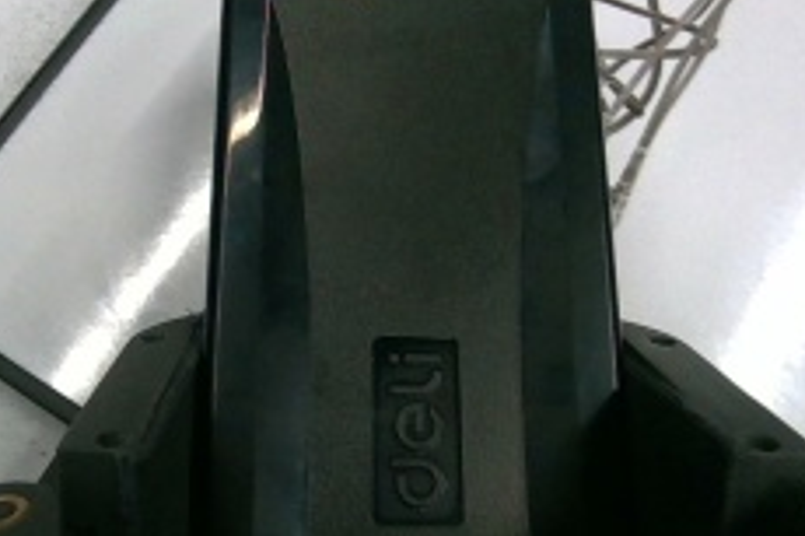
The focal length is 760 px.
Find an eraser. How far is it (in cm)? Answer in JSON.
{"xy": [414, 341], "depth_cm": 7.9}
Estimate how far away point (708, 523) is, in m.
0.065
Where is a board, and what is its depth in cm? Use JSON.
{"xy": [117, 236], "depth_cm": 12.4}
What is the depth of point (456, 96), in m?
0.085
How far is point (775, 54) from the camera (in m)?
0.131
